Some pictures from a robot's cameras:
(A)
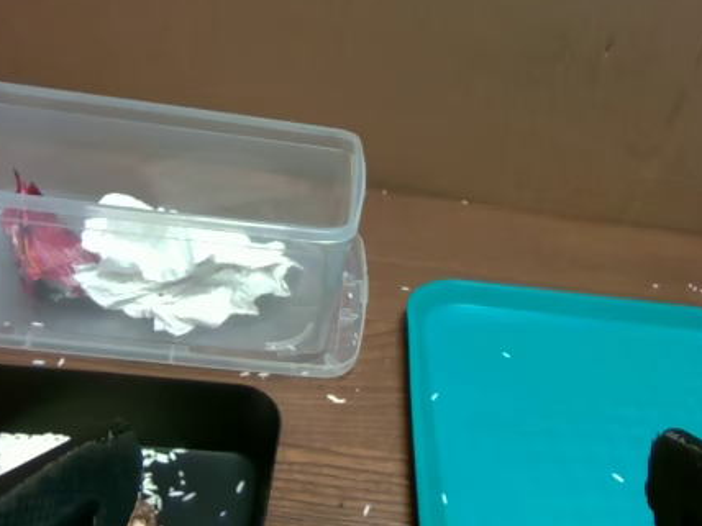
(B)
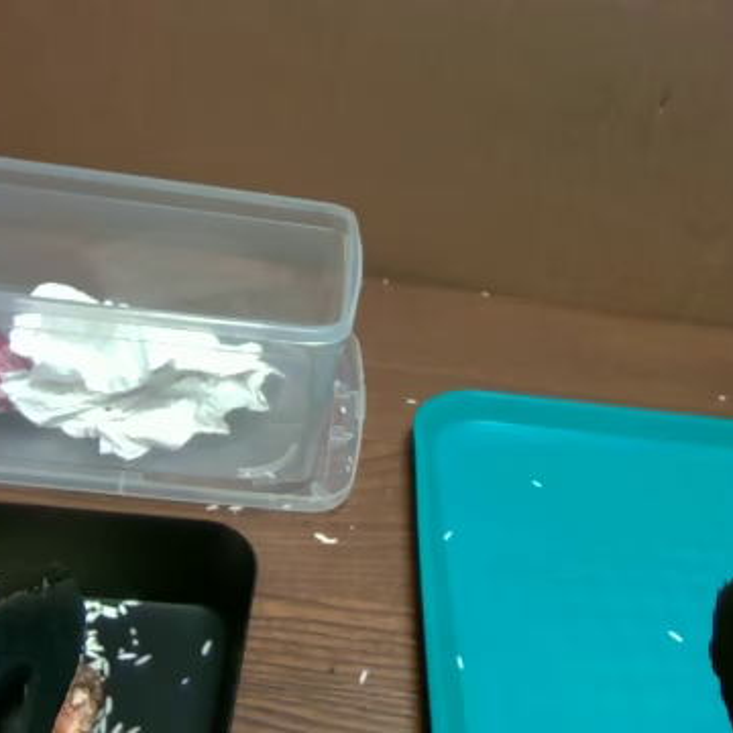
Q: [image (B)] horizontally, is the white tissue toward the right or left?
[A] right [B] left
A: B
